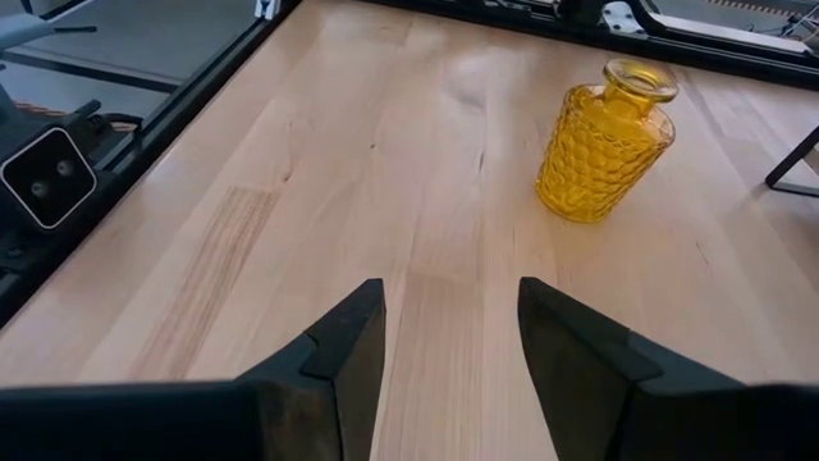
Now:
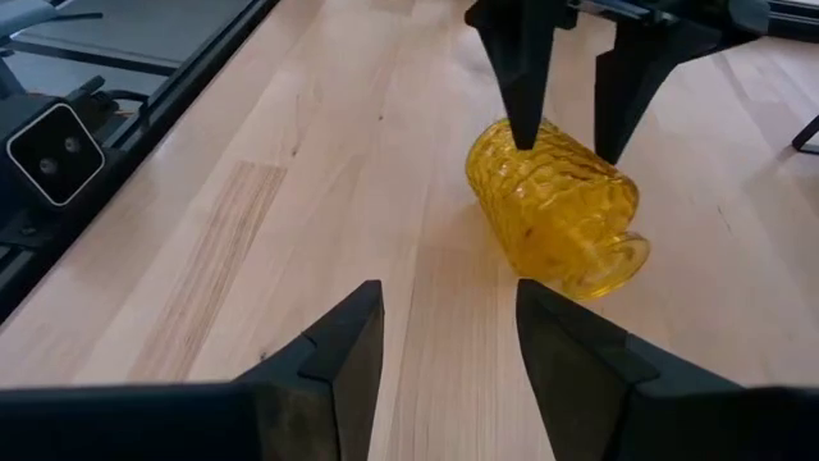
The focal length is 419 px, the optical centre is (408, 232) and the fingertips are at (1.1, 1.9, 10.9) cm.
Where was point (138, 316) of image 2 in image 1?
[125, 342]
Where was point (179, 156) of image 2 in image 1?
[171, 180]
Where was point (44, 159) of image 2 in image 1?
[36, 182]
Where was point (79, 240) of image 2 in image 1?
[67, 263]
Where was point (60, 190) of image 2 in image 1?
[50, 212]
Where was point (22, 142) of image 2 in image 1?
[15, 166]
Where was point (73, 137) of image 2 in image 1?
[66, 160]
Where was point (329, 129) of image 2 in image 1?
[321, 157]
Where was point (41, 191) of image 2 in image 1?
[31, 214]
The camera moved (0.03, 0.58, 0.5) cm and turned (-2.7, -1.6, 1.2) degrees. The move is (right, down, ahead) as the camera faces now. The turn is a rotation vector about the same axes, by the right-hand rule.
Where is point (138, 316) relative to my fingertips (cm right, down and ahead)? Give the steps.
Match in image 1: (125, 342)
Lens distortion: small
Corrected for the turn = (125, 342) rotated by (2.7, 1.6, -1.2) degrees = (147, 325)
Shift in x = 147 - 138 = 9 px, too small to triangulate
Depth ≈ 20.2 cm
Right of the camera ≈ -13.2 cm
Down from the camera ≈ 4.1 cm
Offset = (right, down, depth) - fingertips = (-13.2, 4.1, 20.2) - (1.1, 1.9, 10.9) = (-14.3, 2.2, 9.3) cm
Would the fingertips close on that exact spot? no
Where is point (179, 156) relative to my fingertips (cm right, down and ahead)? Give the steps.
Match in image 1: (171, 180)
Lens distortion: small
Corrected for the turn = (171, 180) rotated by (2.7, 1.6, -1.2) degrees = (183, 166)
Shift in y = 166 - 156 = 10 px
Pixels from centre = 166 - 232 = -66 px
Depth = (focal length · move down - pixels from centre · move ahead) / shift = (419 · 0.58 - (-66) · 0.5) / 10 = (243.02 - (-33)) / 10 = 276.02 / 10 = 27.6 cm
Right of the camera = (x - centre x) · depth / focal length = (179 - 408) · 27.6 / 419 = -15.1 cm
Down from the camera = (y - centre y) · depth / focal length = (156 - 232) · 27.6 / 419 = -5.0 cm
Offset = (right, down, depth) - fingertips = (-15.1, -5.0, 27.6) - (1.1, 1.9, 10.9) = (-16.2, -6.9, 16.7) cm
Would the fingertips close on that exact spot? no
